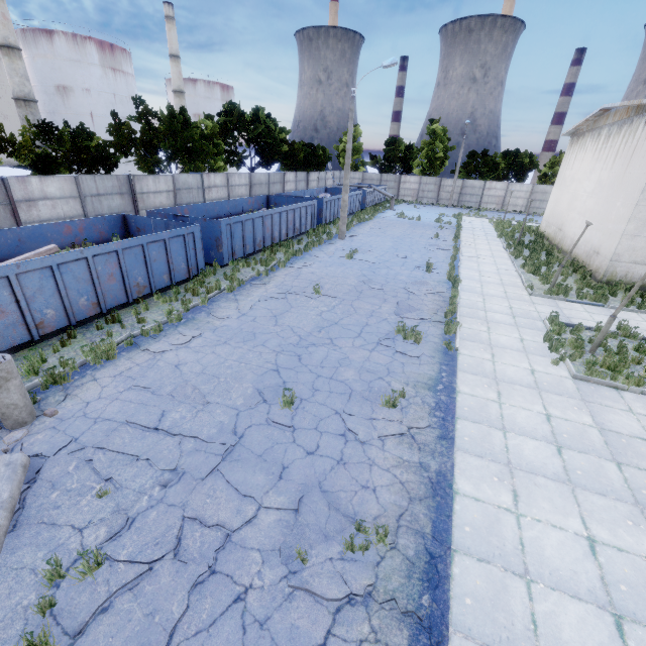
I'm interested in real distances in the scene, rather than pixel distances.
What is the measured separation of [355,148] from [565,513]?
5475 cm

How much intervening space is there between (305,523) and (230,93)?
261 ft

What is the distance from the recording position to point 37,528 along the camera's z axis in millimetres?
4676

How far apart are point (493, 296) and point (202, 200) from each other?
19890mm

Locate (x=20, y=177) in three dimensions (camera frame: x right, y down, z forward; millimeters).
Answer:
(-12438, -6001, 13289)

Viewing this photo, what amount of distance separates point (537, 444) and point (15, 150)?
2715 cm

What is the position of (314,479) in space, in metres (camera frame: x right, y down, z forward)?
(-0.15, 2.75, 5.65)

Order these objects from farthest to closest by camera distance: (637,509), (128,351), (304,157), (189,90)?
(189,90)
(304,157)
(128,351)
(637,509)

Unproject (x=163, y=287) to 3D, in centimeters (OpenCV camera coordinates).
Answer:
(-620, -139, 1252)

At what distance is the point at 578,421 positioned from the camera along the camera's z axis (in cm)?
737

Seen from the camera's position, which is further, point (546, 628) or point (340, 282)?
point (340, 282)

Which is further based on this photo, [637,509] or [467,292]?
[467,292]

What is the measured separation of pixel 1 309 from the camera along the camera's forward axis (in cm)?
796

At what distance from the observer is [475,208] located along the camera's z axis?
150ft

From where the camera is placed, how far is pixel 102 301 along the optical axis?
10.3m

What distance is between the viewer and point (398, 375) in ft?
28.1

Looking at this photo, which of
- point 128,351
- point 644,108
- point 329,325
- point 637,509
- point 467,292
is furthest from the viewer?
point 644,108

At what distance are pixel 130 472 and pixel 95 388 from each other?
301 cm

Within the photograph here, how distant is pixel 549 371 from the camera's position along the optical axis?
915 centimetres

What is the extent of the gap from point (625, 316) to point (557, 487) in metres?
11.4

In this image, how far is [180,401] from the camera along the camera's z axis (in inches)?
285

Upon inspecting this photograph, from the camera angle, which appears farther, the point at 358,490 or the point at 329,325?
the point at 329,325

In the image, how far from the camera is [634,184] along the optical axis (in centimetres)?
1555
